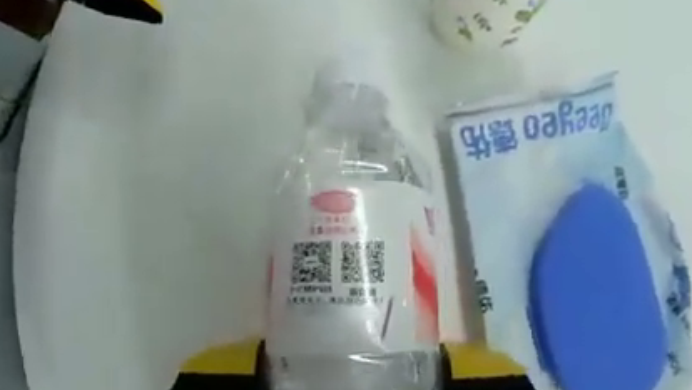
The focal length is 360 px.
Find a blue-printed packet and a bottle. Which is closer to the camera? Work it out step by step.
Blue-printed packet: at (524, 154), depth ≈ 15.1 cm
Bottle: at (353, 355), depth ≈ 7.9 cm
Comparison: 7.9 < 15.1
Answer: bottle
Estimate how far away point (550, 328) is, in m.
0.12
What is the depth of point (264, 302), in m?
0.14
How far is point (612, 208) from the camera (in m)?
0.14
